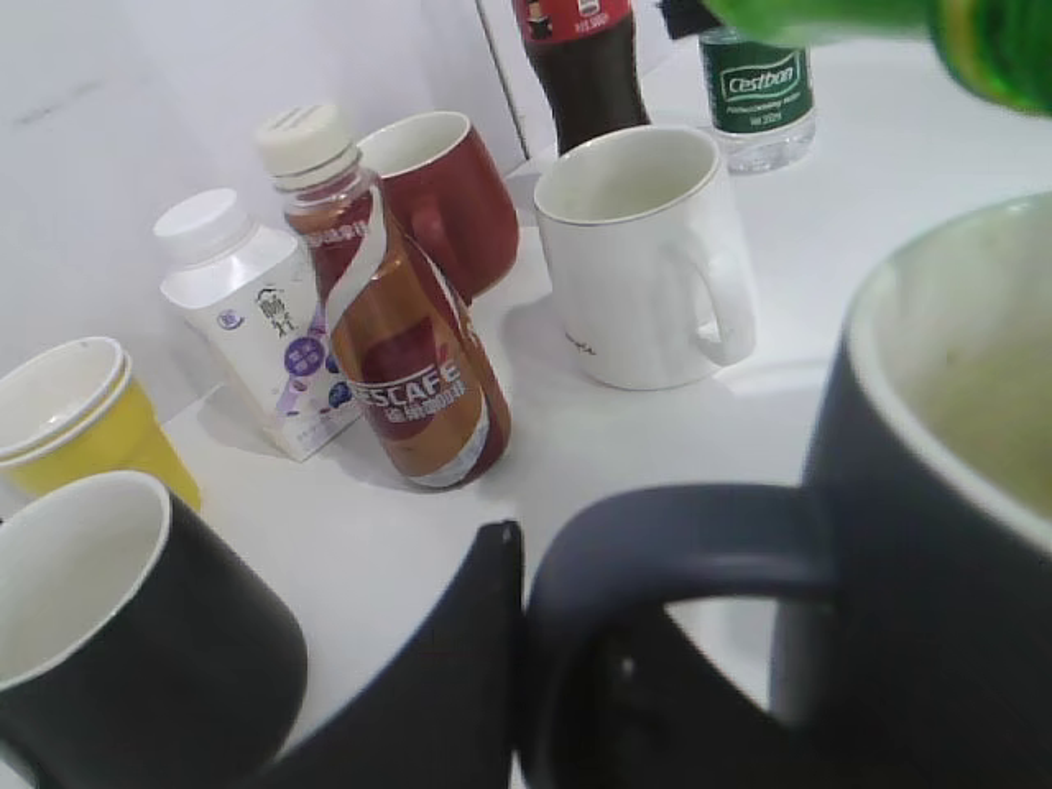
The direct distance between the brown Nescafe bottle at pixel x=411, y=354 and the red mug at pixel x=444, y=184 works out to 15.5 cm.
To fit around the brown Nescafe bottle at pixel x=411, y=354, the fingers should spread 4.7 cm.
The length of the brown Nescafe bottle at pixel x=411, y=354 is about 16.1 cm.
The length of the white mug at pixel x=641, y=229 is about 11.9 cm.
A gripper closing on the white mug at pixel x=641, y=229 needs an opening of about 8.2 cm.
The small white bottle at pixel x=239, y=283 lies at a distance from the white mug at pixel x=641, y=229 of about 17.5 cm.
